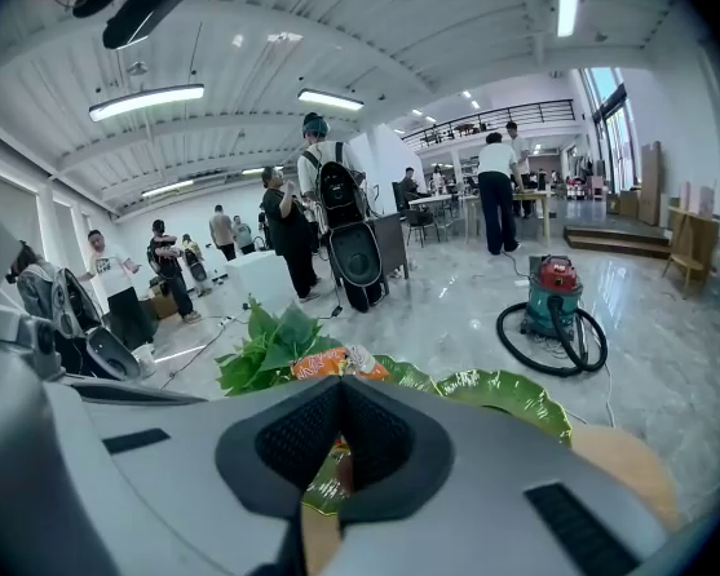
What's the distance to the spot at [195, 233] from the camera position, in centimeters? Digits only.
382

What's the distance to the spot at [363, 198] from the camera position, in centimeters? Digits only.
130

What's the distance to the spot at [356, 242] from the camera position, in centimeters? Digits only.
138

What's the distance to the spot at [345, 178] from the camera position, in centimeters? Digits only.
120

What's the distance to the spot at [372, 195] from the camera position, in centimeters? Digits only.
456

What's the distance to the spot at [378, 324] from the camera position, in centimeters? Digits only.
154

